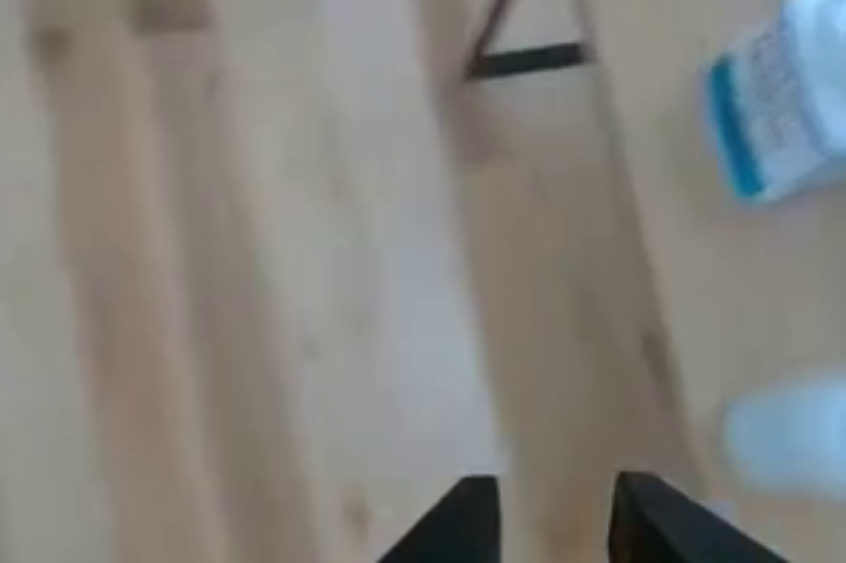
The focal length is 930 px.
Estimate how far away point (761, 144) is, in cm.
27.5
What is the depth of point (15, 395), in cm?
39.0
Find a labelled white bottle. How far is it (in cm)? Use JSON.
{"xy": [824, 435], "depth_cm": 24.6}
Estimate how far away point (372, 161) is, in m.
0.432
